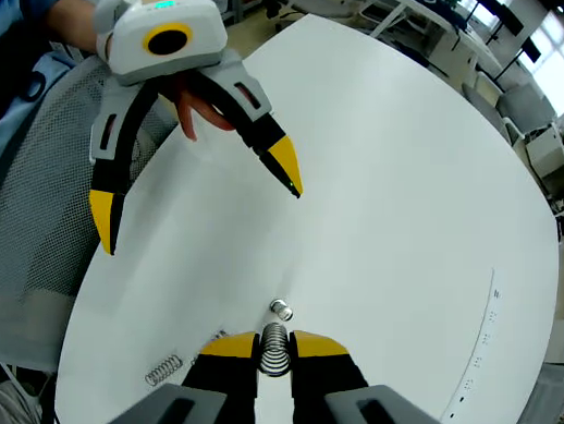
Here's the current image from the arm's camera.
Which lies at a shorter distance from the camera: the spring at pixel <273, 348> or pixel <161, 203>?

The spring at pixel <273, 348>.

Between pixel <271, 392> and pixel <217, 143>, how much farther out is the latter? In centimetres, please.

Approximately 8.4 centimetres.

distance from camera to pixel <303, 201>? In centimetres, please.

Approximately 26.8 centimetres.

